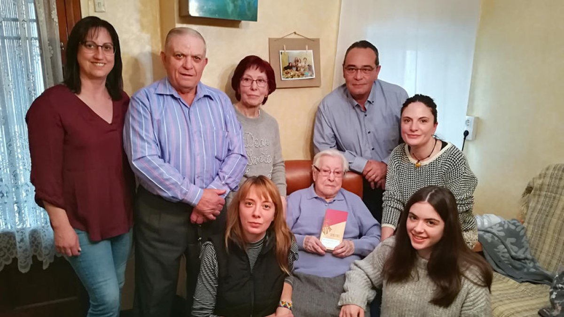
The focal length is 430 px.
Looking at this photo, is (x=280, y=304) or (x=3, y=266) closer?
(x=280, y=304)

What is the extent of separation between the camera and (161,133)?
169cm

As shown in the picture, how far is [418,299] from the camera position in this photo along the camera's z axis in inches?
63.8

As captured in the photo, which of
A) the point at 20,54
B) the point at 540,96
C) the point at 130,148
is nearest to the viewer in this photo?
the point at 130,148

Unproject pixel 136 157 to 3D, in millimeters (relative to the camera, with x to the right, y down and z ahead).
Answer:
(-559, -5, 1632)

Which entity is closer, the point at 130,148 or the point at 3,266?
the point at 130,148

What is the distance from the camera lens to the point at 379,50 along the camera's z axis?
2.74m

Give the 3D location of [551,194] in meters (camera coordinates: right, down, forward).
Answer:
(1.47, 0.20, 2.32)

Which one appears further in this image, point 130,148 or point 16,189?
point 16,189

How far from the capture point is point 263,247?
66.5 inches

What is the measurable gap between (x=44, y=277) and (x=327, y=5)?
88.0 inches

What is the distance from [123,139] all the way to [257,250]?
2.26 ft

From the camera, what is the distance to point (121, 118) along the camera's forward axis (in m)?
1.73

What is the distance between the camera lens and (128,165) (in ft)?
5.78

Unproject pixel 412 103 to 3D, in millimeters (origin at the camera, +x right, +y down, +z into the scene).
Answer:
(628, -267, 2049)

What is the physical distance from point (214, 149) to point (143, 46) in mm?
822

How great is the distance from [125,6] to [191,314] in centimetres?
152

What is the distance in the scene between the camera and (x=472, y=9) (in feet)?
9.77

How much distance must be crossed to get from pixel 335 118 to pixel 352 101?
0.47ft

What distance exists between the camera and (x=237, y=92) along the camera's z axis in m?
2.22

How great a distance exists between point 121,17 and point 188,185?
1052mm

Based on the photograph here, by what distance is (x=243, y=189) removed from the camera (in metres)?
1.67

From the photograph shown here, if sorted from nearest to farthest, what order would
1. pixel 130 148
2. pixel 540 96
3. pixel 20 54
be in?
pixel 130 148, pixel 20 54, pixel 540 96
